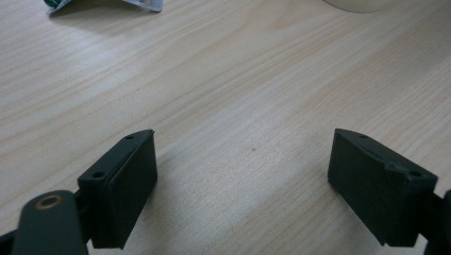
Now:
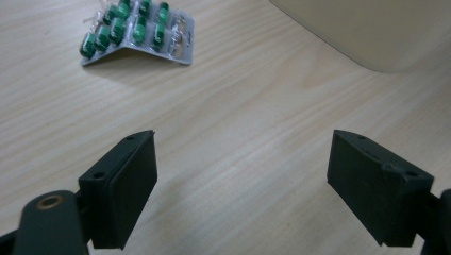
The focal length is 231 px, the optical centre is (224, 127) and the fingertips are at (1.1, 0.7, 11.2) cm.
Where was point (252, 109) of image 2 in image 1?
[221, 49]
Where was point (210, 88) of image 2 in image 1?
[179, 32]
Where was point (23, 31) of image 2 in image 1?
out of view
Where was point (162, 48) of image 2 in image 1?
out of view
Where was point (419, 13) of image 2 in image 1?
out of view
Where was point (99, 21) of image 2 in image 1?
out of view
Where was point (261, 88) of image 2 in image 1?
[231, 30]
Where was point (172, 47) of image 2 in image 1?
out of view
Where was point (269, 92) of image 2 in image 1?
[239, 34]
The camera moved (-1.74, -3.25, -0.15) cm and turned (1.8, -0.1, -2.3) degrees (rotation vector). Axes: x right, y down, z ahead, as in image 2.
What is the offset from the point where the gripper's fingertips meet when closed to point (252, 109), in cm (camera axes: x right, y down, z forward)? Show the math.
In image 1: (221, 49)
Lens distortion: small
With the camera's turn undone = (221, 49) rotated by (-1.8, 0.1, 2.3) degrees = (224, 57)
Shift in y = 57 - 109 = -52 px
Pixels from centre = 57 - 127 = -70 px
Depth = (focal length × move down - pixels from centre × move ahead) / shift = (231 × (-3.25) - (-70) × (-0.15)) / (-52) = (-750.75 - 10.5) / (-52) = -761.25 / (-52) = 14.6 cm
Right of the camera = (x - centre x) × depth / focal length = (252 - 224) × 14.6 / 231 = 1.8 cm
Down from the camera = (y - centre y) × depth / focal length = (109 - 127) × 14.6 / 231 = -1.1 cm
Offset = (right, down, depth) - fingertips = (1.8, -1.1, 14.6) - (1.1, 0.7, 11.2) = (0.7, -1.8, 3.4) cm
Between the fingers? no
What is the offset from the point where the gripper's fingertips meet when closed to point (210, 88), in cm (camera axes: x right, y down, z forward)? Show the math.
In image 1: (179, 32)
Lens distortion: small
With the camera's turn undone = (179, 32) rotated by (-1.8, 0.1, 2.3) degrees = (184, 39)
Shift in y = 39 - 88 = -49 px
Pixels from centre = 39 - 127 = -88 px
Depth = (focal length × move down - pixels from centre × move ahead) / shift = (231 × (-3.25) - (-88) × (-0.15)) / (-49) = (-750.75 - 13.2) / (-49) = -763.95 / (-49) = 15.6 cm
Right of the camera = (x - centre x) × depth / focal length = (210 - 224) × 15.6 / 231 = -0.9 cm
Down from the camera = (y - centre y) × depth / focal length = (88 - 127) × 15.6 / 231 = -2.6 cm
Offset = (right, down, depth) - fingertips = (-0.9, -2.6, 15.6) - (1.1, 0.7, 11.2) = (-2.0, -3.3, 4.4) cm
Between the fingers? no
